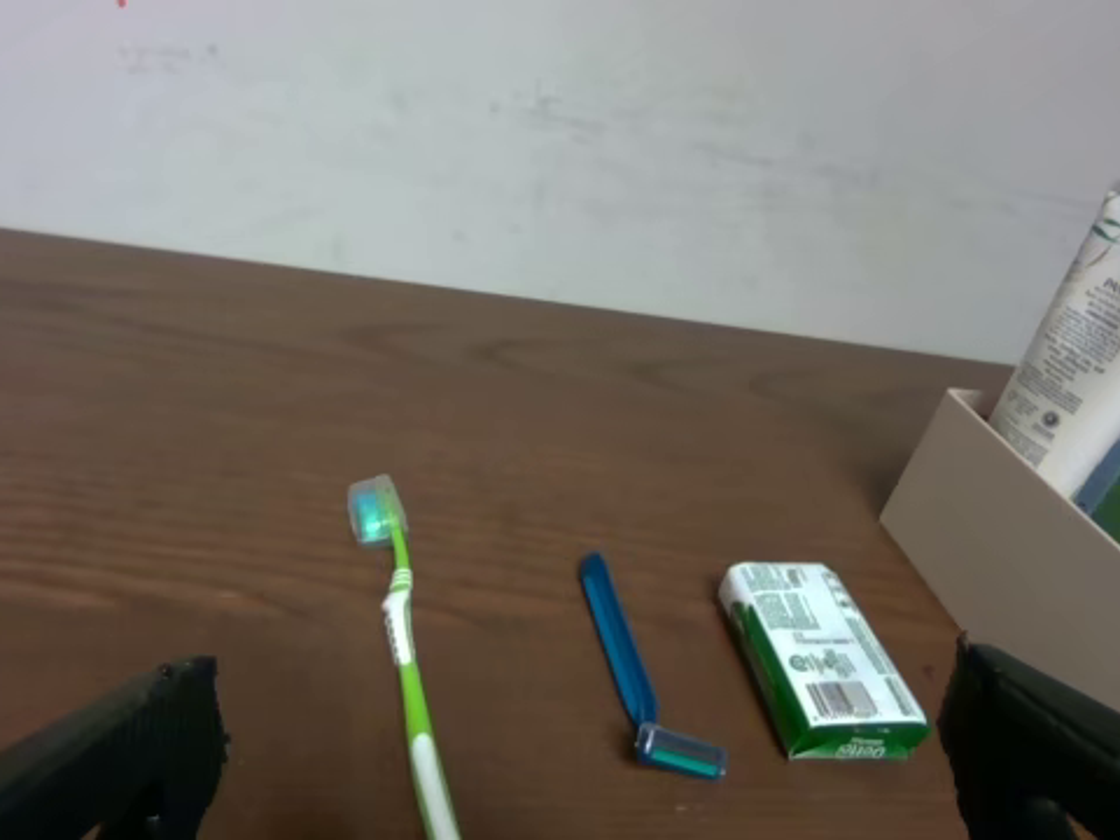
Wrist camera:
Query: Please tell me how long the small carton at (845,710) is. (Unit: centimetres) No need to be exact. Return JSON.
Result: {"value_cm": 9}
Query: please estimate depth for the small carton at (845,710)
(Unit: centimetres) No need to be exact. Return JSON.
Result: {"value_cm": 28}
